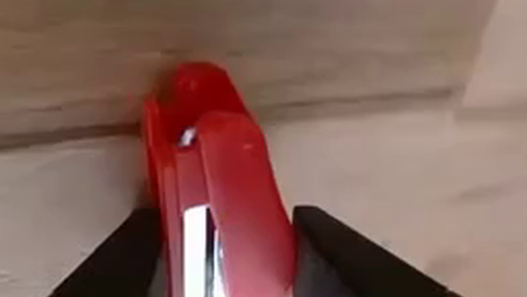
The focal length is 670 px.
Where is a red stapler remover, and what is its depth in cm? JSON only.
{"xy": [231, 242], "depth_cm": 8.9}
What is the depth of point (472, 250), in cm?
15.6
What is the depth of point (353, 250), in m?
0.087
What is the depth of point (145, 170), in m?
0.107
